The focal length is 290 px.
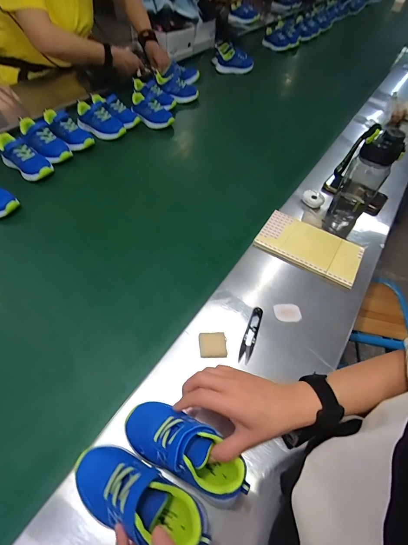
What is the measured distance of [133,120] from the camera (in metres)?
0.92

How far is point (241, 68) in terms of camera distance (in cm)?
127.9

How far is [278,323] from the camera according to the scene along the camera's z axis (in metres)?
0.52

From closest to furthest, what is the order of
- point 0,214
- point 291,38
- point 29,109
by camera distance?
point 0,214 → point 29,109 → point 291,38

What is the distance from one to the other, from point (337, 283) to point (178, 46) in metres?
1.27

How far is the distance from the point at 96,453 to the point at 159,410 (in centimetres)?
8.8

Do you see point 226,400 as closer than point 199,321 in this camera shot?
Yes

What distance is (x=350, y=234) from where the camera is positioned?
678 mm

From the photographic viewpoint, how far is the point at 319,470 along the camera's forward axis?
27.5cm

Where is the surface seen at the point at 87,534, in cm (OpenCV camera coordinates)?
(-13.8, 31.1, 35.0)

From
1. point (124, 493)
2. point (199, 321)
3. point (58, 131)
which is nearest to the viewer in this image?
point (124, 493)

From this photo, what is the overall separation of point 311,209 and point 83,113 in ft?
2.36

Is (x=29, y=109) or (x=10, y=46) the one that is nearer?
(x=10, y=46)

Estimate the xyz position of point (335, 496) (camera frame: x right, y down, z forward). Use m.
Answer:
(0.110, 0.186, 0.244)

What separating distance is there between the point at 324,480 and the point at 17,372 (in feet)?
1.61

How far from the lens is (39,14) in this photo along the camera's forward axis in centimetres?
86.9

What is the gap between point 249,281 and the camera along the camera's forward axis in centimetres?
115.7

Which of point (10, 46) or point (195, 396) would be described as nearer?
point (195, 396)

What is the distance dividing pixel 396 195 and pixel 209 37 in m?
1.22

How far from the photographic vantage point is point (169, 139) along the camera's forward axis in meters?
0.97

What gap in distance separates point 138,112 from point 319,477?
3.398 feet

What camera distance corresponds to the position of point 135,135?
946mm

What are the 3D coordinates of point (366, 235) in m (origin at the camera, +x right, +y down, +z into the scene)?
(0.374, -0.085, 0.678)
